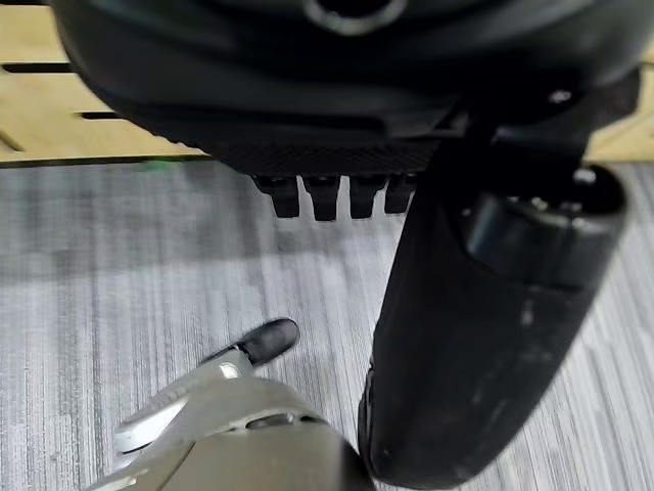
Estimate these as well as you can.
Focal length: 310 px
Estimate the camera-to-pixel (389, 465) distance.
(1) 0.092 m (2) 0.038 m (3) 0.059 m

1

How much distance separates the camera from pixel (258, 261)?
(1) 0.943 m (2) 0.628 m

2

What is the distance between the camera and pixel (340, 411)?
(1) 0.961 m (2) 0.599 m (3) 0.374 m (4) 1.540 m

2

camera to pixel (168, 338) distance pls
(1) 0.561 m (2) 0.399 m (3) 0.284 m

1

